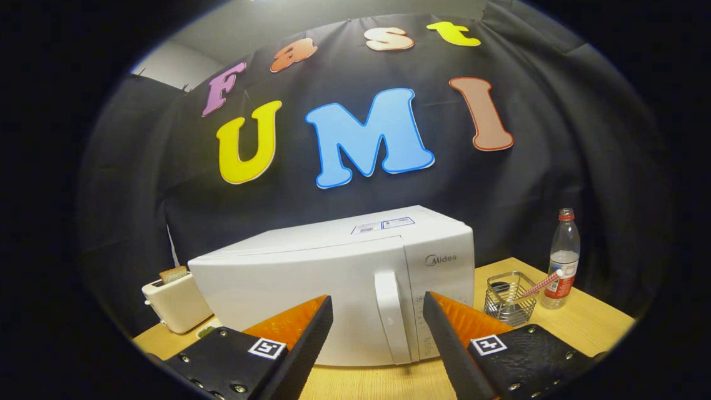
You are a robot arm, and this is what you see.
[INFO] farther from camera (the surface at <291, 114> vs the surface at <481, 121>): the surface at <291, 114>
[INFO] farther target (the surface at <447, 268>, the surface at <324, 92>): the surface at <324, 92>
[INFO] distance camera to the surface at <334, 290>: 19.2 centimeters
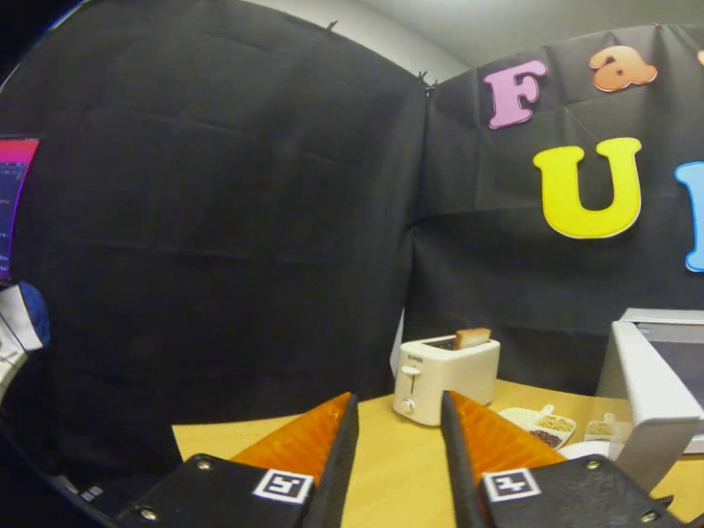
[INFO] farther from camera (the surface at <460, 39> vs the surface at <229, 140>): the surface at <460, 39>
[INFO] farther target (the surface at <246, 465>, the surface at <553, 426>): the surface at <553, 426>
[INFO] distance camera to the surface at <295, 429>: 10.6 centimeters
